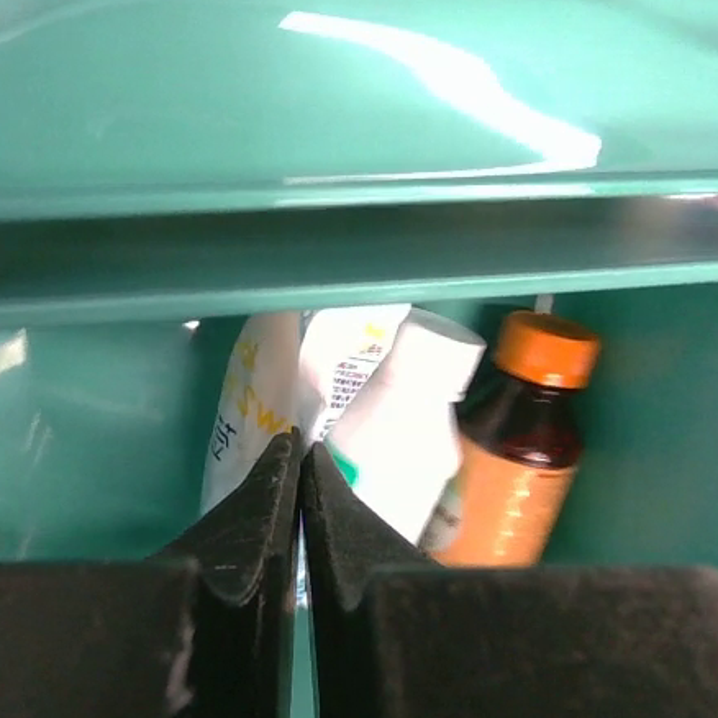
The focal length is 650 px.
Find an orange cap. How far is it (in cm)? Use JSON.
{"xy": [543, 348], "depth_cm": 20.0}
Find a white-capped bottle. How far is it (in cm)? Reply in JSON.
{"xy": [394, 441], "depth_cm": 19.3}
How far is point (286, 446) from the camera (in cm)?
13.6
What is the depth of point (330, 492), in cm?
10.7
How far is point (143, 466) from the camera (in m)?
0.222
